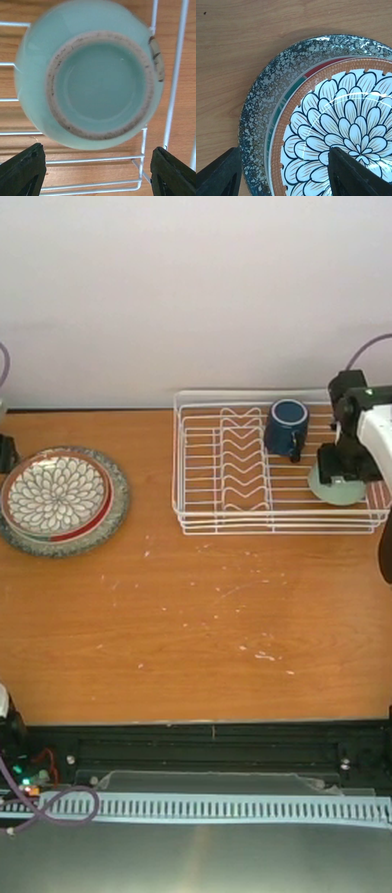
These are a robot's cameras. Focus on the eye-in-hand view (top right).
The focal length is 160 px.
From the camera, how far is the spot at pixel (208, 79)?
20.7 centimetres
Range to the spot at pixel (333, 68)?
16.2 centimetres
Please report the distance between the lens and the spot at pixel (349, 53).
22.9 centimetres
Estimate depth: the spot at pixel (362, 128).
18.8 centimetres
Of the two, the spot at pixel (244, 66) and the spot at pixel (318, 79), which one is farther back?
the spot at pixel (244, 66)
Can you measure the spot at pixel (244, 66) to the spot at pixel (349, 53)?
14.8 centimetres
Please tell me the depth of the spot at pixel (312, 124) as seen from the camera.
17.9 centimetres
